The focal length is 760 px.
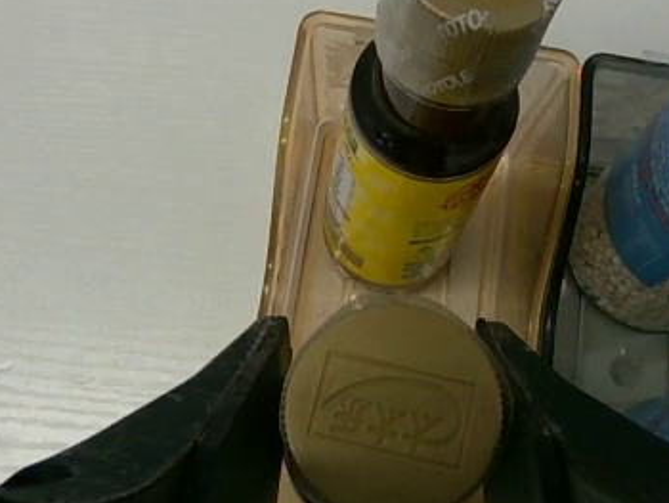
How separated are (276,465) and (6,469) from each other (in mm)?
152

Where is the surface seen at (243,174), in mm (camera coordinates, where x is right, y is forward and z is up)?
(-31, 264, 27)

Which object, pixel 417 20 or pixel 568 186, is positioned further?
pixel 568 186

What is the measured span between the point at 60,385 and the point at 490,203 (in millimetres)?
154

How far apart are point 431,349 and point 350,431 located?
0.01 meters

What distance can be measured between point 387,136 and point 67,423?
0.15 m

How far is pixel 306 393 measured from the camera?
0.10m

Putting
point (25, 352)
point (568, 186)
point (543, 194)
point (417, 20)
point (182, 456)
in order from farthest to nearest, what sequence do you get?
1. point (25, 352)
2. point (543, 194)
3. point (568, 186)
4. point (417, 20)
5. point (182, 456)

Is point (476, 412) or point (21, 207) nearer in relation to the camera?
point (476, 412)

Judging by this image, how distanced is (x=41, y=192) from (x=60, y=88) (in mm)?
39

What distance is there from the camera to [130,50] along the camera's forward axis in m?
0.28

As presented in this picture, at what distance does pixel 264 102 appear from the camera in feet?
0.89

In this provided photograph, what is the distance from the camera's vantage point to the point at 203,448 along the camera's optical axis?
85 millimetres

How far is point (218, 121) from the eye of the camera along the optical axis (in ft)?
0.88

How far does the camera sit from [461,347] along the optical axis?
0.10 m

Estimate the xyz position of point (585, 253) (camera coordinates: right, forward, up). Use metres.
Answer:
(0.081, 0.239, -0.001)

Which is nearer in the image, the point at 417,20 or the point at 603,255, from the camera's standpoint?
the point at 417,20

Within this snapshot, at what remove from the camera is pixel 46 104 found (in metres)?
0.27

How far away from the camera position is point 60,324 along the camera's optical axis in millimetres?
250

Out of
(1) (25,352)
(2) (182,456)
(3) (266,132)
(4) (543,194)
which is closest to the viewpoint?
(2) (182,456)

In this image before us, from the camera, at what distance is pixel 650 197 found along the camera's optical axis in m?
0.19

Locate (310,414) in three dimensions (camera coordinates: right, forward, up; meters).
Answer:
(-0.003, 0.096, -0.021)

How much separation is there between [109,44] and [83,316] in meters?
0.10
